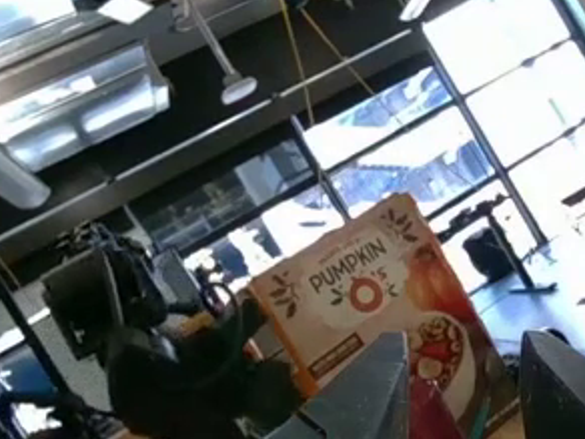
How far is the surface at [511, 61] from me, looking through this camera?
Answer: about 4.81 meters
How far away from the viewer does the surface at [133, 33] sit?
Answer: about 3.99 meters
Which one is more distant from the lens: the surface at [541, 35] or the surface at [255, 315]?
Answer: the surface at [541, 35]
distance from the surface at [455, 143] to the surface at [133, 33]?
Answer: about 2.33 meters
